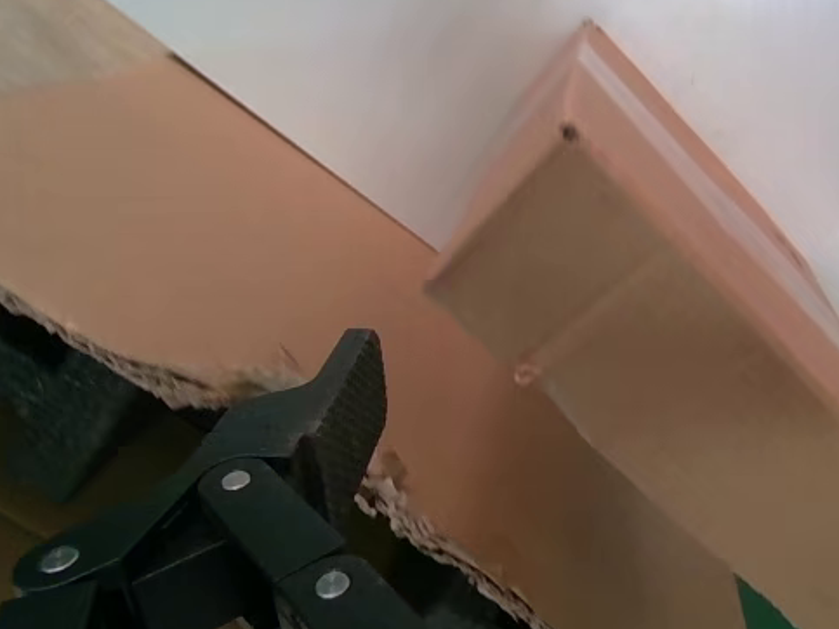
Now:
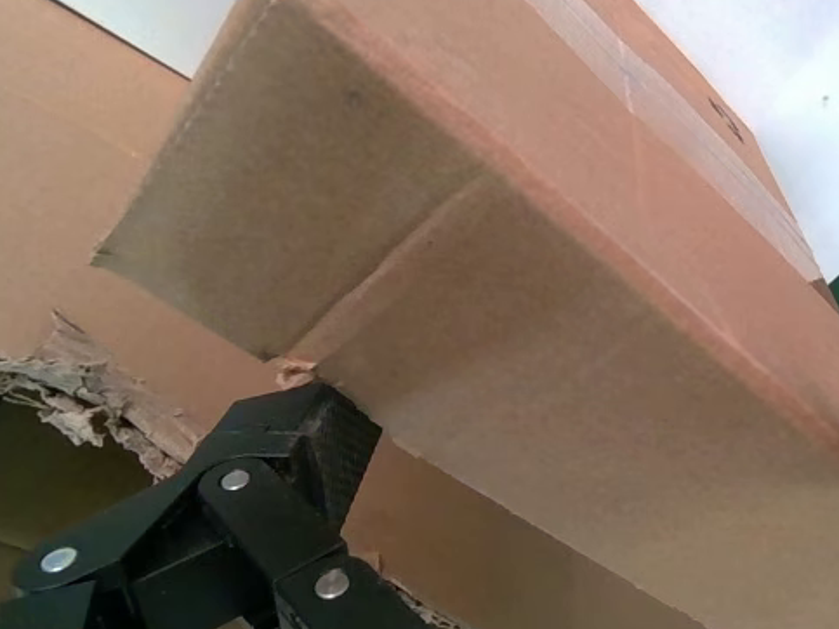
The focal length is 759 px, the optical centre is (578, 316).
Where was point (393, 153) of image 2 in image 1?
[623, 234]
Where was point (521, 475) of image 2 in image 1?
[662, 468]
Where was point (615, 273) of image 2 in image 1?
[748, 322]
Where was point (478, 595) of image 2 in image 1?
[573, 615]
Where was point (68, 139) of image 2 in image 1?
[279, 224]
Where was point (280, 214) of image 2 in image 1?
[544, 266]
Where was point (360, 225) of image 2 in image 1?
[592, 277]
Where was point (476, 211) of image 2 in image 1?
[667, 274]
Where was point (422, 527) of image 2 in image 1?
[531, 554]
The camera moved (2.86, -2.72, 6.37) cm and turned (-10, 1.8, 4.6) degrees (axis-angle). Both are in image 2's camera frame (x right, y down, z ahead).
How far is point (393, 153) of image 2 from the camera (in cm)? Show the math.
Match in image 1: (623, 234)
Lens distortion: small
Corrected for the turn = (623, 234) rotated by (10, -1.8, -4.6) degrees = (588, 94)
Parallax in x = 588 − 393 = 195 px
Pixels from centre = 588 − 578 = 10 px
Depth = (focal length × move right − pixels from centre × move ahead) ÷ parallax = (759 × 2.86 − 10 × 6.37) ÷ 195 = (2170.74 − 63.7) ÷ 195 = 2107.04 ÷ 195 = 10.8 cm
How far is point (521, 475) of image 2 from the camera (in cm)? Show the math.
Match in image 1: (662, 468)
Lens distortion: small
Corrected for the turn = (662, 468) rotated by (10, -1.8, -4.6) degrees = (643, 327)
Parallax in y = 327 − 475 = -148 px
Pixels from centre = 327 − 316 = 11 px
Depth = (focal length × move down − pixels from centre × move ahead) ÷ parallax = (759 × (-2.72) − 11 × 6.37) ÷ (-148) = (-2064.48 − 70.07) ÷ (-148) = -2134.55 ÷ (-148) = 14.4 cm
